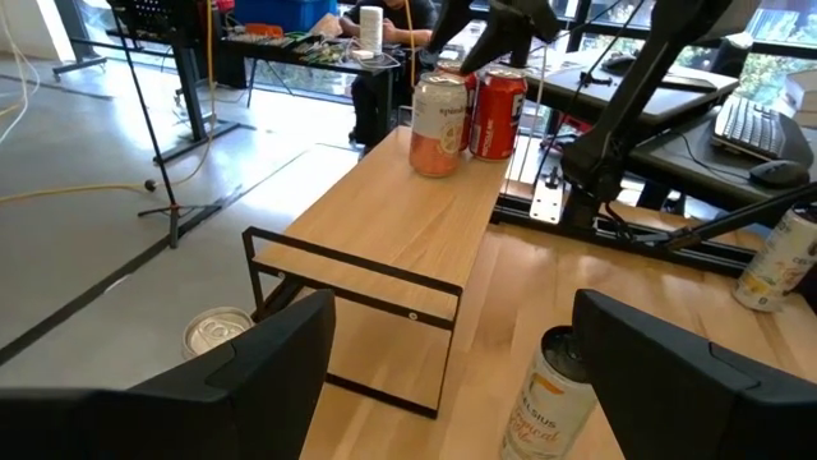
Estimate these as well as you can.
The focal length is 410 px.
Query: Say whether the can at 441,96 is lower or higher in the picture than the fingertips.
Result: Higher.
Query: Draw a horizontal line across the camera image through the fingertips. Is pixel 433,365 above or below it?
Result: Below.
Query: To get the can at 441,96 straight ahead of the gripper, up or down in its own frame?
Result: Up.
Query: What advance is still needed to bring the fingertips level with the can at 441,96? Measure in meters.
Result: ~0.436 metres.
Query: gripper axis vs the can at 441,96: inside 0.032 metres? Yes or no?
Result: No.
